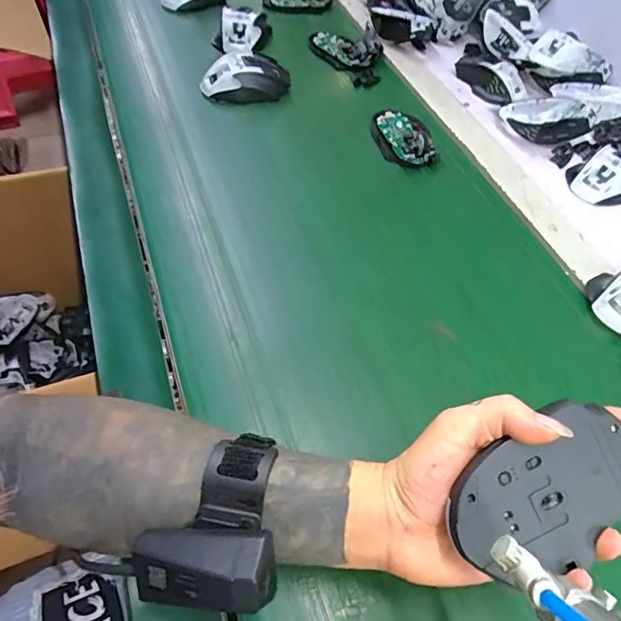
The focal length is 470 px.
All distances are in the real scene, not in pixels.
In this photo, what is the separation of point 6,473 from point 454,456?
0.244 m

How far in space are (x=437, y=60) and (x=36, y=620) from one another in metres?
0.848

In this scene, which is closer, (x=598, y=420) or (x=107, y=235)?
(x=598, y=420)

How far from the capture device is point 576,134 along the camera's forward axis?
59.9 centimetres

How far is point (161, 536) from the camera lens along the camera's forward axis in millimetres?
245

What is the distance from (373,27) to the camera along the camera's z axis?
774mm

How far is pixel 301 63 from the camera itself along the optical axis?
71.5 centimetres

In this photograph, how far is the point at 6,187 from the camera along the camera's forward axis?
703 mm

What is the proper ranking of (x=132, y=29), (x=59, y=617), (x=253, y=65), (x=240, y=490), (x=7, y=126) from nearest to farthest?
(x=240, y=490) → (x=59, y=617) → (x=253, y=65) → (x=132, y=29) → (x=7, y=126)

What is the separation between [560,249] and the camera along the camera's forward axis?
0.510m

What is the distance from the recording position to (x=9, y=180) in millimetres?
690

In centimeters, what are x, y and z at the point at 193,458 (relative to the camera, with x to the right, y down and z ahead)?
(-6.7, 8.5, 27.3)

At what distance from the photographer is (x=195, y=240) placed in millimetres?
461

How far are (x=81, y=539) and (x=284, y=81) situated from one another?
58.3cm

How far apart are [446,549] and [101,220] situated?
42.2 centimetres

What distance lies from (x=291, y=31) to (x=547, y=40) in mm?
380

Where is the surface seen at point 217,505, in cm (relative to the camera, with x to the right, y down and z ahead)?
(-5.1, 10.8, 26.1)

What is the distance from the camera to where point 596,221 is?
1.762 ft

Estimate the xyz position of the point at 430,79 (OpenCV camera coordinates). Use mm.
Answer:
(178, -342, 704)

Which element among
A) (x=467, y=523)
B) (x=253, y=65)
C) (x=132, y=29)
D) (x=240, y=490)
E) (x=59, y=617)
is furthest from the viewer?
(x=132, y=29)

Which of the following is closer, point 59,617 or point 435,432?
point 435,432

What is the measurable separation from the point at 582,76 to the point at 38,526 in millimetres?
817

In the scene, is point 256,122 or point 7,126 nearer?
point 256,122
